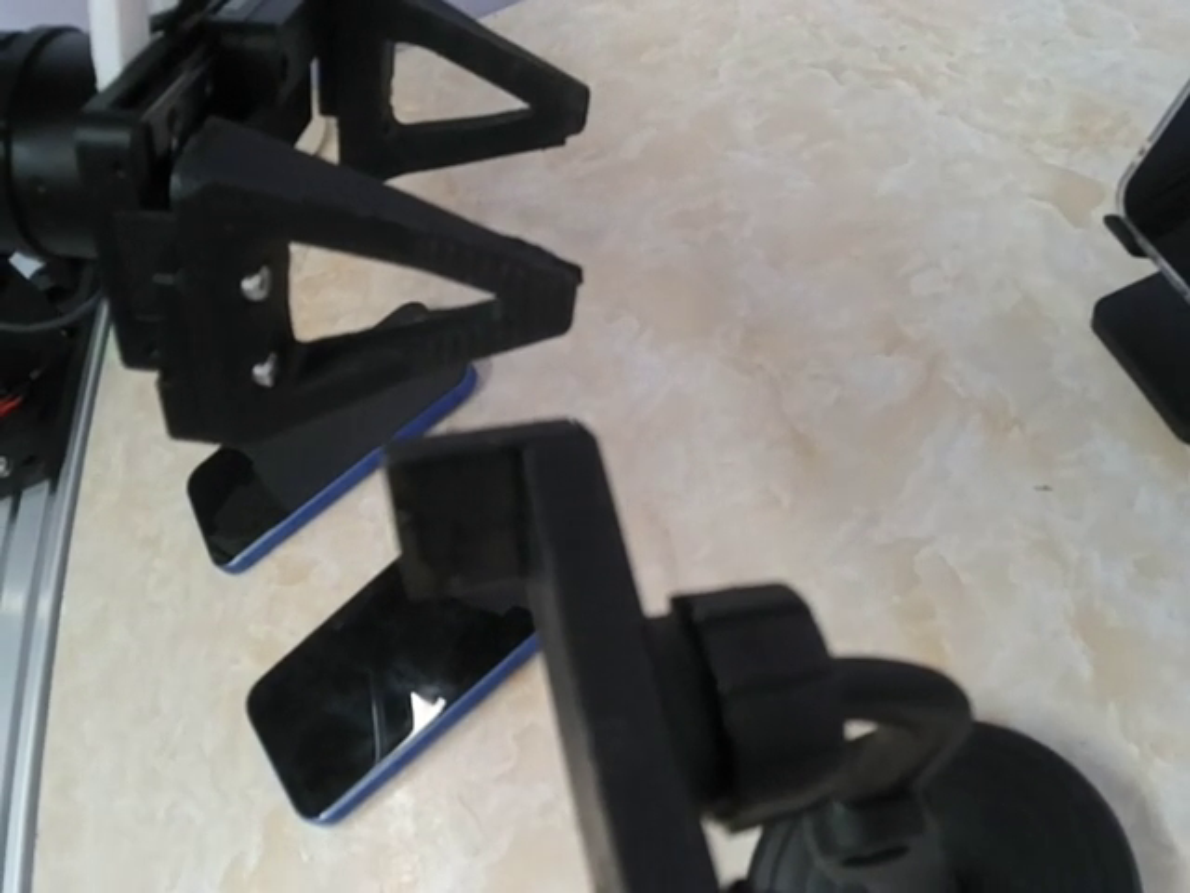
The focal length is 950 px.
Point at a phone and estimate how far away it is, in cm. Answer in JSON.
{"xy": [369, 689], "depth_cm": 34.5}
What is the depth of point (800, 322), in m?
0.382
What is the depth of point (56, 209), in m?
0.198
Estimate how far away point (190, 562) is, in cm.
42.1
